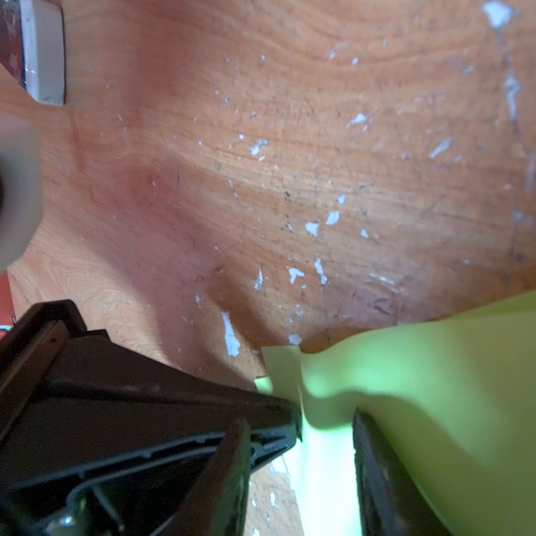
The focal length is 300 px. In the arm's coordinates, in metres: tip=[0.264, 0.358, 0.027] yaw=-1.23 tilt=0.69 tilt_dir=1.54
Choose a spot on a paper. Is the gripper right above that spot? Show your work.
Paper: pixel (533, 394)
Spot straight below the gripper: (327, 409)
Error right in the image ≈ 0.054 m
Error up in the image ≈ 0.030 m
Image right, in the arm's axes = (cos(yaw), sin(yaw)) = (cos(-1.23), sin(-1.23)) = (0.334, -0.942)
Image up, in the arm's axes = (-sin(yaw), cos(yaw)) = (0.942, 0.334)
Move = error right · image right + error up · image up = 0.054 · (0.334, -0.942) + 0.030 · (0.942, 0.334) = (0.046, -0.041) m
Target = tip + move = (0.264, 0.358) + (0.046, -0.041) = (0.310, 0.317) m
Distance to move = √(0.046² + (-0.041)²) = 0.062 m
Lined up (within 0.02 m)? 0.062 ≥ 0.02, so no
